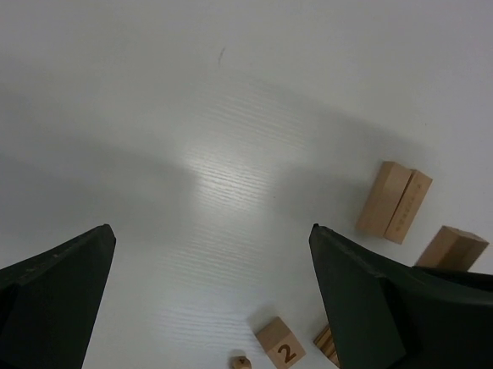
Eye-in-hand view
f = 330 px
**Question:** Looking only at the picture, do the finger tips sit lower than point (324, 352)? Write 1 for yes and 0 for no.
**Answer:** 0

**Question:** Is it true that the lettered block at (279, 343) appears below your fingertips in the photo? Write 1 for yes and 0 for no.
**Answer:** 1

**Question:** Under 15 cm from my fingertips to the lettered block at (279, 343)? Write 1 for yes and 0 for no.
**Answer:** 0

